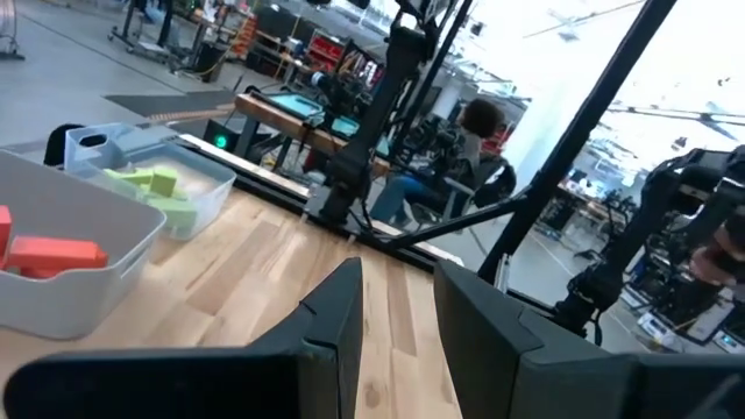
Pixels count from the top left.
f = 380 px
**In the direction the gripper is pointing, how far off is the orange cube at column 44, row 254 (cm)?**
Roughly 19.8 centimetres.

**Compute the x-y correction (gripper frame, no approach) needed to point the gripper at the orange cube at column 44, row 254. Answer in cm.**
It's 30.1 centimetres left and 9.1 centimetres down.

